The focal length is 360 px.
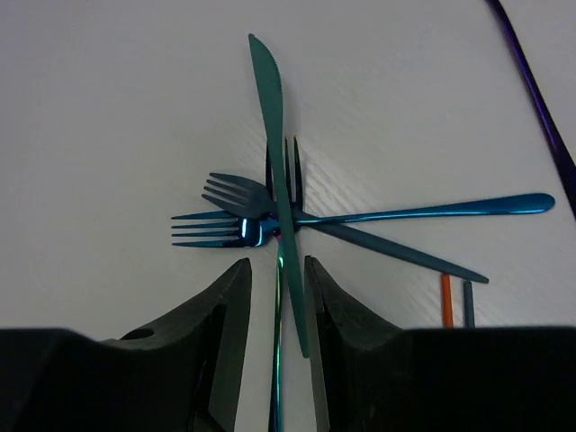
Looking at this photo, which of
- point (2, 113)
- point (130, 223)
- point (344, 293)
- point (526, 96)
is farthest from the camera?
point (2, 113)

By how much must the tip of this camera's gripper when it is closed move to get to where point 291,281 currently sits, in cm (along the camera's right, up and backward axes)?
(0.6, -1.8, -6.3)

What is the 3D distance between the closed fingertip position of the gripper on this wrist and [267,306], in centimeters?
8.0

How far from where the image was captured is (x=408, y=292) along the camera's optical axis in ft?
0.679

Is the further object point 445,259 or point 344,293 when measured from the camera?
point 445,259

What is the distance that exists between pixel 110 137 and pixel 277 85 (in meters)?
0.123

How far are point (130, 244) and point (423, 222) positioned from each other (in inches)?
7.41

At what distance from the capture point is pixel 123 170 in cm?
24.3

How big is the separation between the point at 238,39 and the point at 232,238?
0.134 m

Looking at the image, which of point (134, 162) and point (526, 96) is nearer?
point (526, 96)

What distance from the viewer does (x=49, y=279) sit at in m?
0.246

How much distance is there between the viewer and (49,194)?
0.251 metres

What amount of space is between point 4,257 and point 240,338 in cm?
23.2

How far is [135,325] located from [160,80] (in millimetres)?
167

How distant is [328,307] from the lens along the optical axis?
0.300 ft

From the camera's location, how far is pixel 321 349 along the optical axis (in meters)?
0.079

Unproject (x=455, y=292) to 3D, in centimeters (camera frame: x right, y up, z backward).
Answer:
(9.5, -4.2, -20.2)

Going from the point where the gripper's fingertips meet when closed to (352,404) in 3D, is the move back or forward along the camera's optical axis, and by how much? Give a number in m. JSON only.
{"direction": "back", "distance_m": 0.092}

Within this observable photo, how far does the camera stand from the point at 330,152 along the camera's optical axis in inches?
8.67

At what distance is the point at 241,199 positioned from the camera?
0.219 m

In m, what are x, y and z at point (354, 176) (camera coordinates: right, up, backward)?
(0.039, 0.025, -0.217)

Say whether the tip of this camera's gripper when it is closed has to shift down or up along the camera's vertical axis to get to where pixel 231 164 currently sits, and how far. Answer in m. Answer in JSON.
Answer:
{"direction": "up", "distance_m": 0.054}

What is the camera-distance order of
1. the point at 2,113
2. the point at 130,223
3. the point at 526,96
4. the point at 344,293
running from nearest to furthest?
the point at 344,293 < the point at 526,96 < the point at 130,223 < the point at 2,113

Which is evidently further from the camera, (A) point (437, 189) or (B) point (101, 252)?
(B) point (101, 252)

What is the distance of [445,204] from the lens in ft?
0.677

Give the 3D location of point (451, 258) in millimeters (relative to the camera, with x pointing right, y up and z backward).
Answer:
(93, -23, -204)

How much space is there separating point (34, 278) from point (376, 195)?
24.2 centimetres
